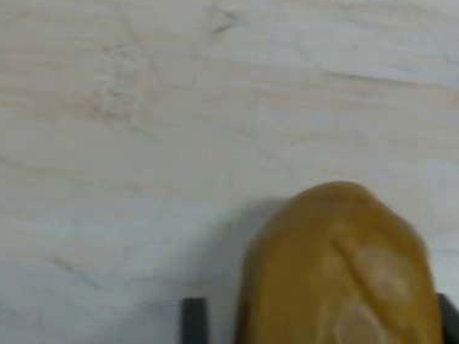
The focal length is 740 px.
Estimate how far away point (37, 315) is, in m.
0.198
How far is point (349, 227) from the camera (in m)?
0.173
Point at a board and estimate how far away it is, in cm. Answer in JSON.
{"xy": [45, 136], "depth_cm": 20.8}
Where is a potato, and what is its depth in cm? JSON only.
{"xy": [338, 307], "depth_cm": 16.4}
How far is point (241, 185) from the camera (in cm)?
20.9
